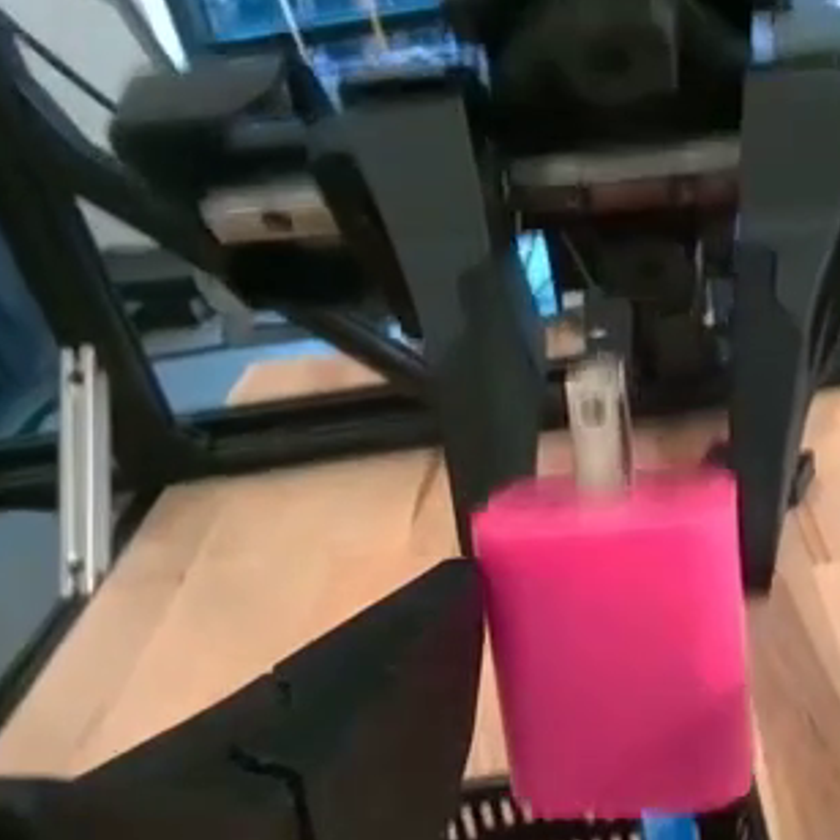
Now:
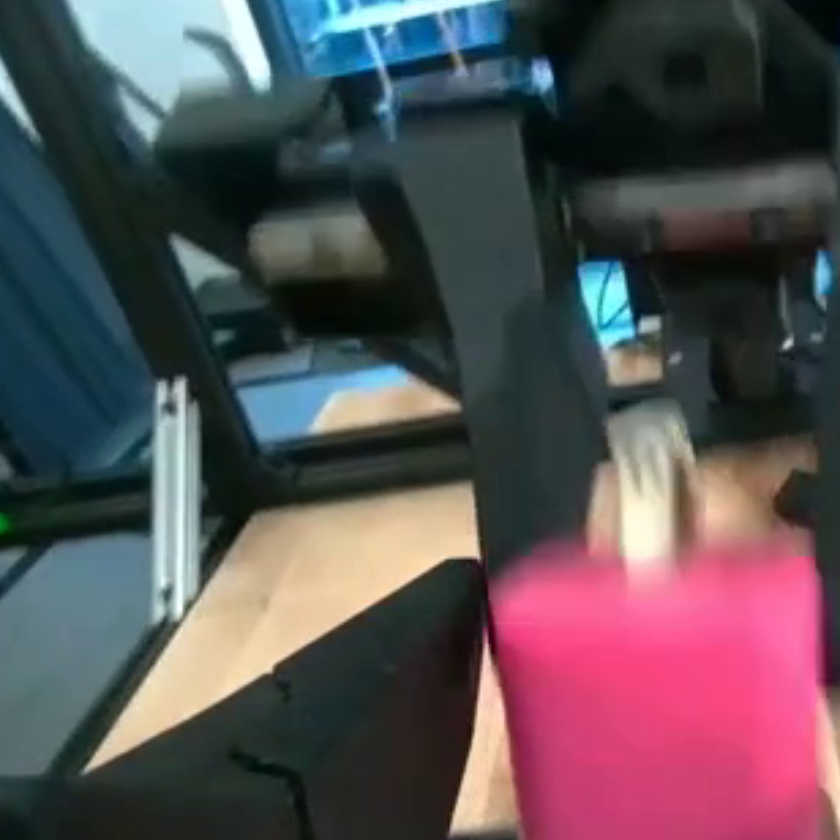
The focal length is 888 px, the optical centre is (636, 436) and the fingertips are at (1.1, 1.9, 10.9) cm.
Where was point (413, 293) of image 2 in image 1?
[361, 261]
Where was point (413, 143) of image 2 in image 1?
[363, 120]
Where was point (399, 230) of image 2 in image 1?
[353, 202]
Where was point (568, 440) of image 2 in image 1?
[517, 397]
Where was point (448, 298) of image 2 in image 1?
[405, 263]
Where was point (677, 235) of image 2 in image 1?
[604, 202]
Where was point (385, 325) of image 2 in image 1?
[331, 293]
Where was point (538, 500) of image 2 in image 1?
[496, 449]
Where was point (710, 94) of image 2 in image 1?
[631, 78]
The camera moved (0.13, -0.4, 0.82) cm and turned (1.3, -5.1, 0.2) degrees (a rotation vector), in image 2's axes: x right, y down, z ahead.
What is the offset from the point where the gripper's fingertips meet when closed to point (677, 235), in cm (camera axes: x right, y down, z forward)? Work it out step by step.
Match in image 1: (604, 202)
Lens distortion: small
Without the rotation = (604, 202) rotated by (-1.3, 5.1, -0.2) degrees = (682, 223)
Parallax in y = 223 − 235 = -12 px
Pixels from centre = 223 − 436 = -213 px
Depth = (focal length × move down − pixels from centre × move ahead) ÷ parallax = (888 × (-0.4) − (-213) × 0.82) ÷ (-12) = (-355.2 − (-174.66)) ÷ (-12) = -180.54 ÷ (-12) = 15.0 cm
Right of the camera = (x − centre x) × depth ÷ focal length = (677 − 636) × 15.0 ÷ 888 = 0.7 cm
Down from the camera = (y − centre y) × depth ÷ focal length = (235 − 436) × 15.0 ÷ 888 = -3.4 cm
From the fingertips = (right, down, depth) − fingertips = (0.7, -3.4, 15.0) − (1.1, 1.9, 10.9) = (-0.4, -5.3, 4.1) cm
Would closing now pinch that exact spot? no
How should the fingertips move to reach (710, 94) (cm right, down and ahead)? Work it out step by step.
Match in image 1: (631, 78)
Lens distortion: small
Without the rotation = (631, 78) rotated by (-1.3, 5.1, -0.2) degrees = (709, 100)
Parallax in y = 100 − 94 = 6 px, too small to triangulate
Depth ≈ 13.9 cm
Right of the camera = (x − centre x) × depth ÷ focal length = (710 − 636) × 13.9 ÷ 888 = 1.2 cm
Down from the camera = (y − centre y) × depth ÷ focal length = (94 − 436) × 13.9 ÷ 888 = -5.4 cm
From the fingertips = (right, down, depth) − fingertips = (1.2, -5.4, 13.9) − (1.1, 1.9, 10.9) = (0.1, -7.3, 3.0) cm
Would closing now pinch that exact spot? no
